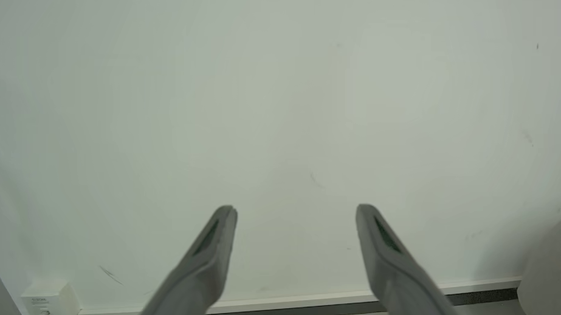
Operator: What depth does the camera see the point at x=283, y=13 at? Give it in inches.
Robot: approx. 19.5 in
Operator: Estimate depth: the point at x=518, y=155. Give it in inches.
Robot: approx. 22.5 in
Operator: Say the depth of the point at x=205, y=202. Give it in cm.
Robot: approx. 59.2 cm
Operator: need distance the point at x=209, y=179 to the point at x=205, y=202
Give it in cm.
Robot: approx. 5.0 cm
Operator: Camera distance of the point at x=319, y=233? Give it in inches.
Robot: approx. 24.4 in
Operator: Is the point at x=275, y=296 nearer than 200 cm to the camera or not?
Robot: yes
